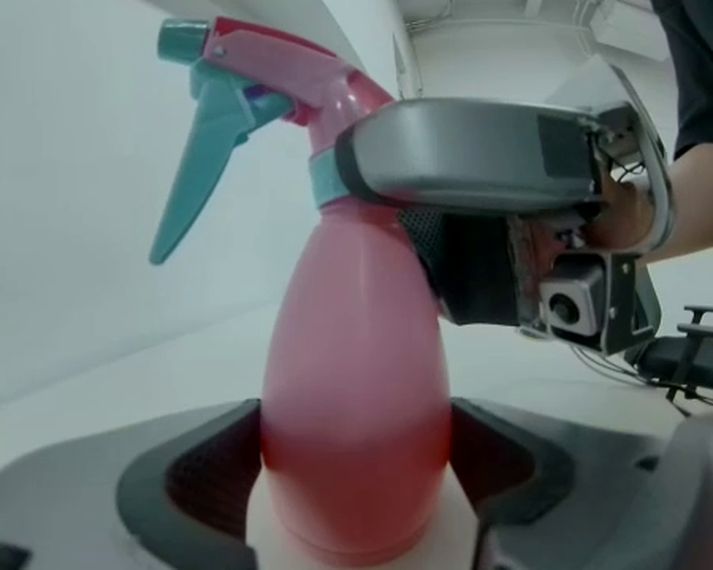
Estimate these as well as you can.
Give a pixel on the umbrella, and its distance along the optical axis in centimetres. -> The camera can't see the umbrella from here.
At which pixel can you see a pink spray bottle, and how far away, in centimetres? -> <352, 418>, 7.4 cm
